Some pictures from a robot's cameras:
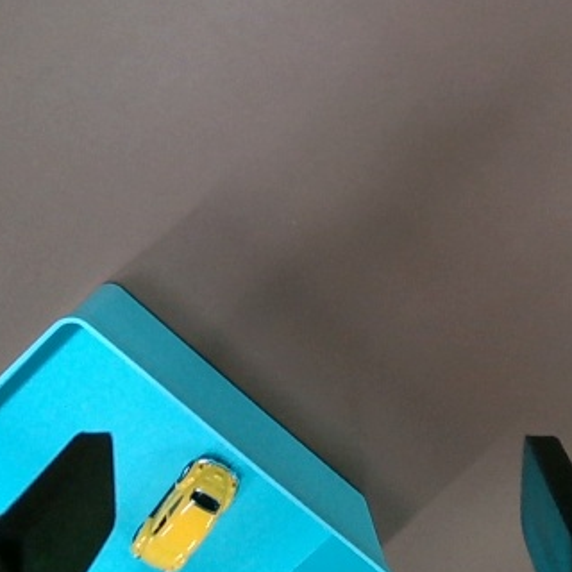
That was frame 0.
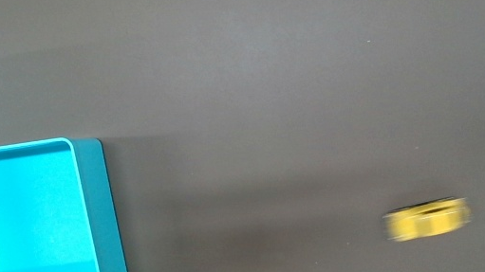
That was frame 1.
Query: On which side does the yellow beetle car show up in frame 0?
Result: left
